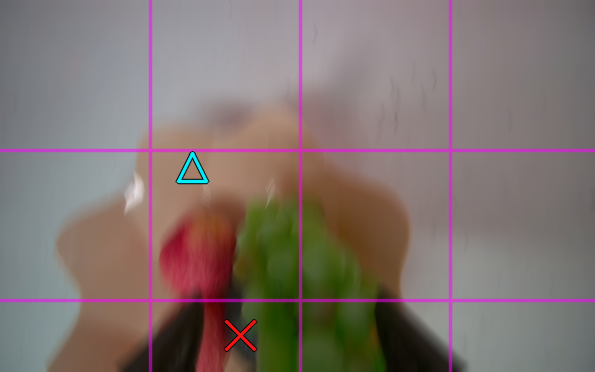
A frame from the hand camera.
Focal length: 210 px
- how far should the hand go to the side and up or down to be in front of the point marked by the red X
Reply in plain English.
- Shift 2.8 cm to the left and 5.2 cm down.
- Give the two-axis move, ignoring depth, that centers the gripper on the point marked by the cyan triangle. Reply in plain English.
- You'd go 7.6 cm to the left and 2.1 cm up.
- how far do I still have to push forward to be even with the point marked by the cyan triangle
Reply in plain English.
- Still 10.0 cm.
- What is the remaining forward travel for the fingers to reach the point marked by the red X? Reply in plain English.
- 1.7 cm along the approach axis.
